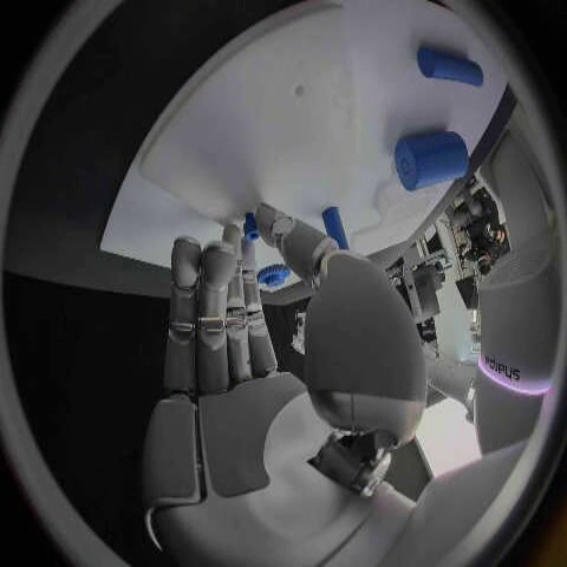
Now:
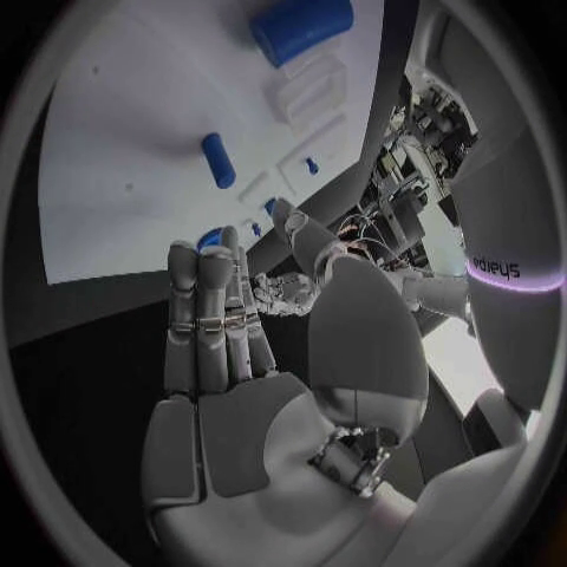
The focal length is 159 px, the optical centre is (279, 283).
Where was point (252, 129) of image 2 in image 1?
[355, 206]
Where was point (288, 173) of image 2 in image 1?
[356, 242]
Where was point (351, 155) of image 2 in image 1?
[403, 236]
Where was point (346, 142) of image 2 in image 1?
[405, 228]
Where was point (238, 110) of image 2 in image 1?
[357, 190]
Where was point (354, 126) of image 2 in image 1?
[416, 220]
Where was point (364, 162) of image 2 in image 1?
[407, 241]
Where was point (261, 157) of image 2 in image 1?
[346, 226]
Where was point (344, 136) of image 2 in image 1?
[406, 225]
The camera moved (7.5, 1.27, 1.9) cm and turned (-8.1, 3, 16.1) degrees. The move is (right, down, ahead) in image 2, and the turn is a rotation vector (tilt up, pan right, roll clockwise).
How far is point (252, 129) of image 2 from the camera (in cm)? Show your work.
In image 1: (355, 206)
Lens distortion: too large to triangulate
Depth ≈ 12.3 cm
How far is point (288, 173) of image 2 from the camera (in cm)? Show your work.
In image 1: (356, 242)
Lens distortion: too large to triangulate
Depth ≈ 21.1 cm
